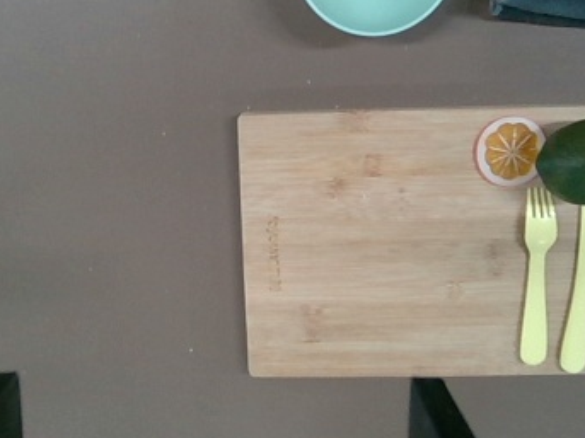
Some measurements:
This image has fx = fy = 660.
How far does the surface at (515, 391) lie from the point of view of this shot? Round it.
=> Roughly 25 inches from the viewpoint.
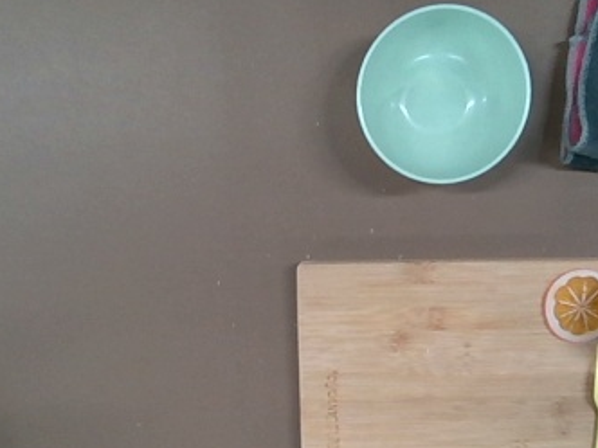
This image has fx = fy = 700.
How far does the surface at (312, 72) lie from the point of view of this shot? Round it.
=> Roughly 22 inches from the viewpoint.
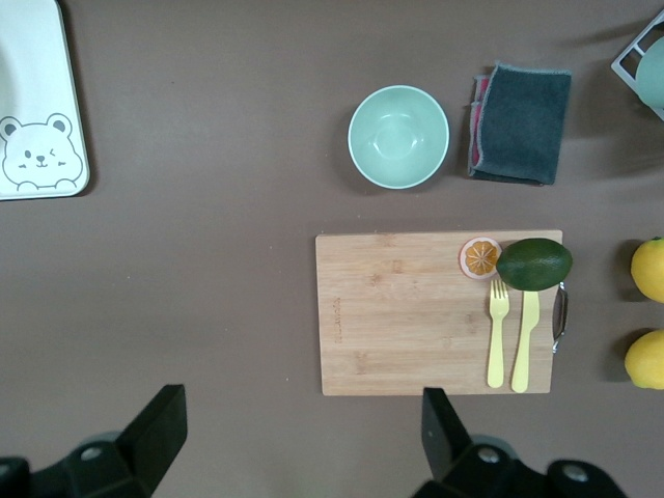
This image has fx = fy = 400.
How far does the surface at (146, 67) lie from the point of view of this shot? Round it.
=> Roughly 21 inches from the viewpoint.
